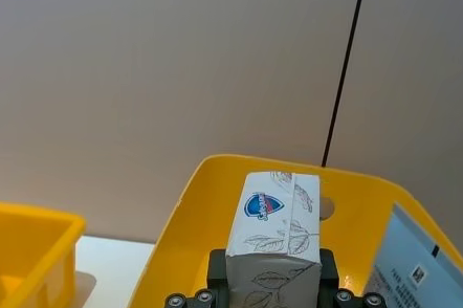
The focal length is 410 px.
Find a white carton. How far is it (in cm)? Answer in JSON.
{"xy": [273, 238], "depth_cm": 15.6}
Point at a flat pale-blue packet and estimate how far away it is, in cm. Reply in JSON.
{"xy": [428, 293], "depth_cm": 15.9}
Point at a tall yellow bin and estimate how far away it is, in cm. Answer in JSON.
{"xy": [170, 251], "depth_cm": 28.3}
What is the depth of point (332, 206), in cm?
43.6
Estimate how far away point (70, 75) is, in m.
0.396
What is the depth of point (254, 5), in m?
0.372
